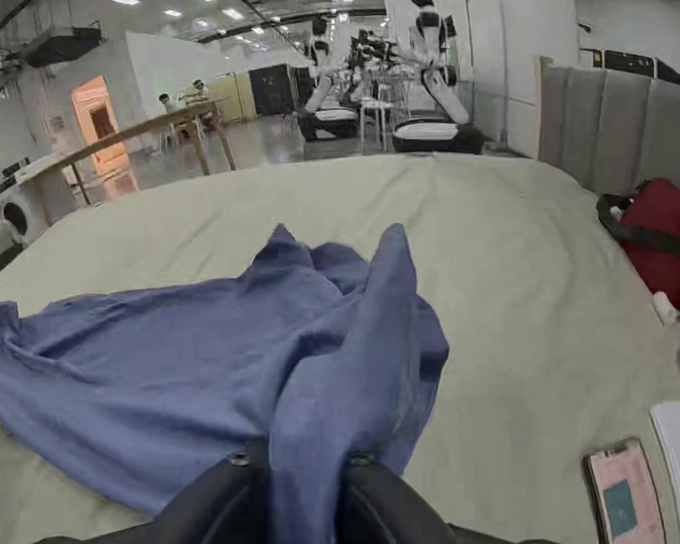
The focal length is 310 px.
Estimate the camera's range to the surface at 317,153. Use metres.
Approximately 3.172 m.
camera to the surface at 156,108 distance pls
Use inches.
Approximately 218.7 in.
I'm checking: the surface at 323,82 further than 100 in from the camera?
Yep.
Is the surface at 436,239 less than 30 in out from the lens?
Yep.
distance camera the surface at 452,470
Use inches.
Approximately 7.9 in.
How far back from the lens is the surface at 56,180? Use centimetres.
Approximately 193.4 cm.
